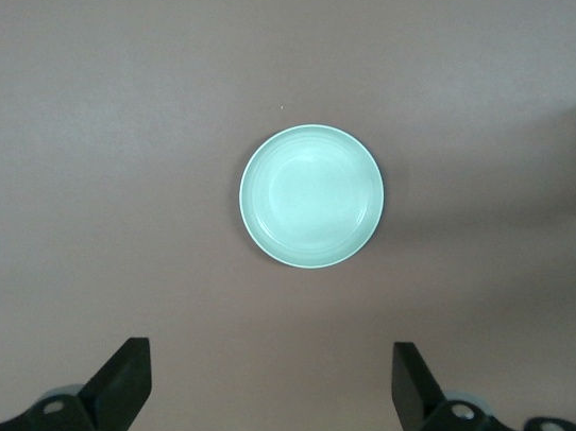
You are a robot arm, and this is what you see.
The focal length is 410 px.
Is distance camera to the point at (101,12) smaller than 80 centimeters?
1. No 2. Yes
2
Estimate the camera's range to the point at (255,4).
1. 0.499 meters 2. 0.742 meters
1
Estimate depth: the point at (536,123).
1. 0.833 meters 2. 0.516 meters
2
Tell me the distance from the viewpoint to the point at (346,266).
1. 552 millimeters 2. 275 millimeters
1
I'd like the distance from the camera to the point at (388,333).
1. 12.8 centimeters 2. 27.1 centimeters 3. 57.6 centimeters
3
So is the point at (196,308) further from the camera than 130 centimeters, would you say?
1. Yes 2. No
2
